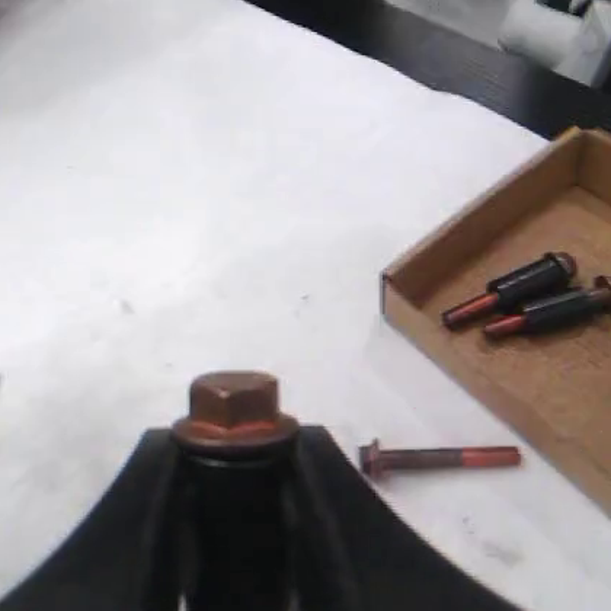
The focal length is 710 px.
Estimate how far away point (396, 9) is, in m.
0.56
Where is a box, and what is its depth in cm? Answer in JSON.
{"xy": [594, 198], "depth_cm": 42.3}
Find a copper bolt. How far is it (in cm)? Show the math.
Pixel: (377, 460)
Edges: (360, 458), (520, 458)
Apparent size = 520 - 360 = 160 px
Physical size ≈ 7.4 cm
Distance from the camera = focal length · physical size / apparent size = 710 · 7.4 / 160 = 32.8 cm
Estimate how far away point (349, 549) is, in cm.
8.0
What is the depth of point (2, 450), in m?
0.38
